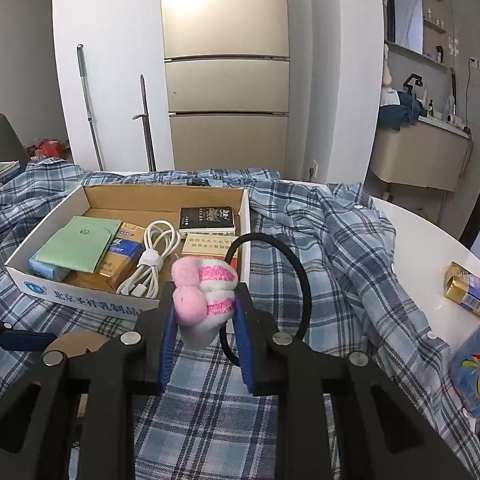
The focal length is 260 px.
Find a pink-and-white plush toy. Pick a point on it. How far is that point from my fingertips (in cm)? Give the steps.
Where the fingertips would meet: at (204, 294), depth ≈ 12.9 cm
Pink-and-white plush toy: at (203, 294), depth ≈ 10.1 cm
Ahead = object depth - fingertip depth = 10.1 - 12.9 = -2.8 cm
Right of the fingertips ≈ 0.0 cm
Down from the fingertips ≈ -0.8 cm
Distance = √(ahead² + right² + down²) = √((-2.8)² + 0.0² + (-0.8)²) = 2.9 cm
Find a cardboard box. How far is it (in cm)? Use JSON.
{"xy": [140, 203], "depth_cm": 35.6}
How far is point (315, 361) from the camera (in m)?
0.062
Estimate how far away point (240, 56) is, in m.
0.889
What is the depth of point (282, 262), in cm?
26.7
